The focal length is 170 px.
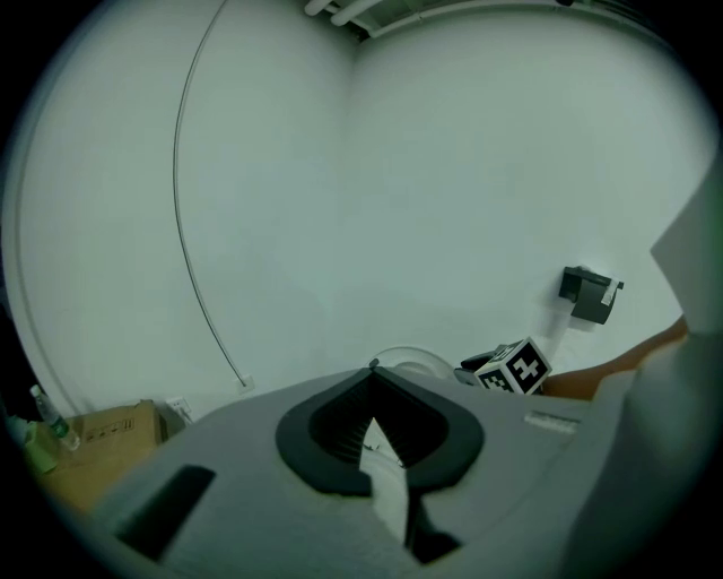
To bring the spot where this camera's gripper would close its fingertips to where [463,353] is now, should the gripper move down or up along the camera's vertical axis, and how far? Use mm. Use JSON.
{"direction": "down", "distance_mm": 189}

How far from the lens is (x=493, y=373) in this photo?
0.191 meters

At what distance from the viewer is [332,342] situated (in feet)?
3.348

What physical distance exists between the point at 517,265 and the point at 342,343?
0.904 m

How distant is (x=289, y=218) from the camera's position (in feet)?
2.195

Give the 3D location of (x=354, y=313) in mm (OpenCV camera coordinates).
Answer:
(-45, 130, 882)

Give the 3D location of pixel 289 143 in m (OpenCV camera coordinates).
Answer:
(-0.308, -0.618, 0.556)

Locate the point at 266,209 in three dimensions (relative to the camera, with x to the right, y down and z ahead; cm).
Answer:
(-38.1, -31.2, 58.3)

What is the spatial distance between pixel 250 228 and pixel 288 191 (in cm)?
22.9

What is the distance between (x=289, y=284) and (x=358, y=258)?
346mm

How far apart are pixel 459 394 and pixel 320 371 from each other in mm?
1114

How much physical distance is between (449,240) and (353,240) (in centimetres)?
44.5

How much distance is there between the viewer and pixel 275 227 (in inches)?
24.89

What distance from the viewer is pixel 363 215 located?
75.2cm

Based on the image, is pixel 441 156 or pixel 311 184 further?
pixel 311 184

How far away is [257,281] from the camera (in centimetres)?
62.5

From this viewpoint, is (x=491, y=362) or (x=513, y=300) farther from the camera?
(x=513, y=300)

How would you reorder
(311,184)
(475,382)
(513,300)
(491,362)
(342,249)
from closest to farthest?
(491,362)
(475,382)
(513,300)
(311,184)
(342,249)

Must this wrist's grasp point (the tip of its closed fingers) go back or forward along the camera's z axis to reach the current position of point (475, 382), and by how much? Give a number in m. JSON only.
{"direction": "forward", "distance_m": 0.144}

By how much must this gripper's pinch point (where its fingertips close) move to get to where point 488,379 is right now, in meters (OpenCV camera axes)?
(0.179, 0.081, 0.091)

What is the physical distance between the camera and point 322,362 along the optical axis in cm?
101.6

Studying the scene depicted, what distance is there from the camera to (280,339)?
76.5cm

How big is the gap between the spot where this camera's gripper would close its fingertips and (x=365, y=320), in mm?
742

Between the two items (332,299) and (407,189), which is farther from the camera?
(332,299)

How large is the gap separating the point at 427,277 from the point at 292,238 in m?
0.591

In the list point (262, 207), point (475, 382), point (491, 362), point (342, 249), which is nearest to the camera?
point (491, 362)

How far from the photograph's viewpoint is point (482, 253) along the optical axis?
481 mm
